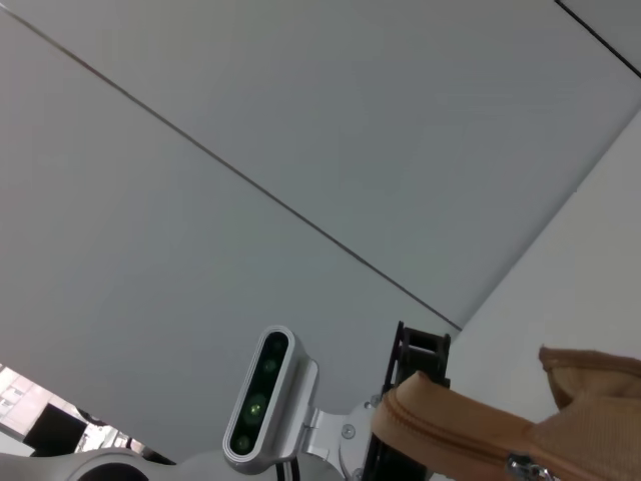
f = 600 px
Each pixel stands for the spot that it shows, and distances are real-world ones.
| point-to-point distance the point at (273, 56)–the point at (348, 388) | 19.0 inches |
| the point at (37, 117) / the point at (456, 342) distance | 24.9 inches |
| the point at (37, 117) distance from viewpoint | 30.4 inches |
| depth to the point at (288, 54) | 30.8 inches |
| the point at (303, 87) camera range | 31.3 inches |
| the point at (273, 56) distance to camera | 30.8 inches |
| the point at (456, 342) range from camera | 34.2 inches |
